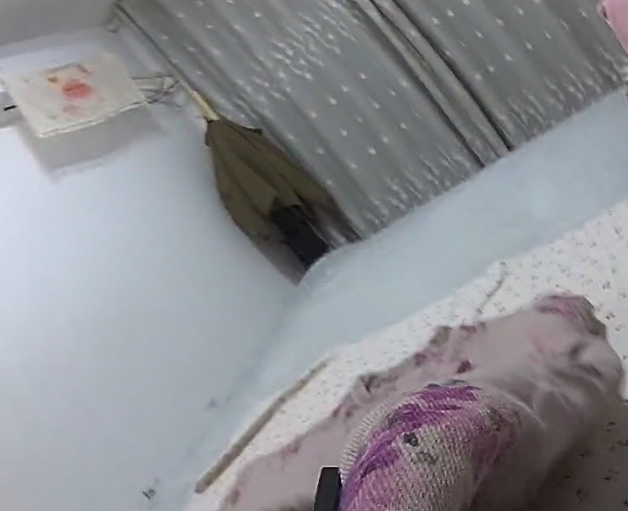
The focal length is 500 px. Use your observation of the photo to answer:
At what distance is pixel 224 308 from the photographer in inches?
102.85

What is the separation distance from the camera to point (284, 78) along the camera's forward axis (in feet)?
9.243

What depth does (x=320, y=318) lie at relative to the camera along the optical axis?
1465 millimetres

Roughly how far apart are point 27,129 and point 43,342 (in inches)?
44.00

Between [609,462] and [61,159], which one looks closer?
[609,462]

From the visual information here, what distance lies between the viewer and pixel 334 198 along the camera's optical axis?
3020 mm

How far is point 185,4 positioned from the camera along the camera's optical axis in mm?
2815

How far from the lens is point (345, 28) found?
8.433ft

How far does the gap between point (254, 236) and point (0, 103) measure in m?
1.610

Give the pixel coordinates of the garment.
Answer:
(417, 462)

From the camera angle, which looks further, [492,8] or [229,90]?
[229,90]

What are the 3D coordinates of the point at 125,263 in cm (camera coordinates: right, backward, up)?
(-90.1, -230.2, -1.2)

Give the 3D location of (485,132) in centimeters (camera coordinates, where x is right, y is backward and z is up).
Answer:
(88.2, -252.3, 68.0)

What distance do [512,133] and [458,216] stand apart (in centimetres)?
137.6

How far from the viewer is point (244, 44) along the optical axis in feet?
9.207

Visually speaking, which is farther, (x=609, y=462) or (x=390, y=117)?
(x=390, y=117)

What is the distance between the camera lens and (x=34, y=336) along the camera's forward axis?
1.792 meters

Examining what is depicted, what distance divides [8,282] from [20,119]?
0.895 metres
